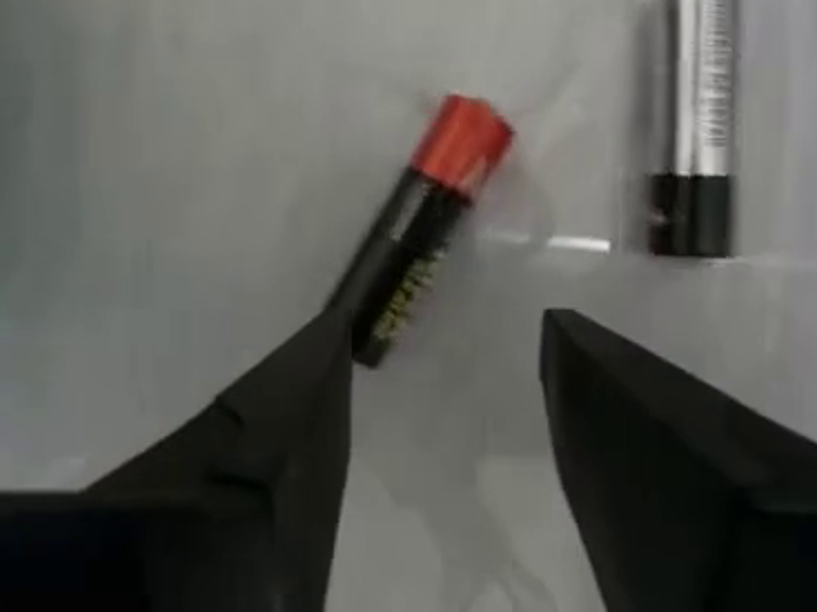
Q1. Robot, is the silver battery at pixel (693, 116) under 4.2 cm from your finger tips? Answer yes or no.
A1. No

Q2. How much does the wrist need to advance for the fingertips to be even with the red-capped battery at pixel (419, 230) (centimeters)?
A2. 1.6

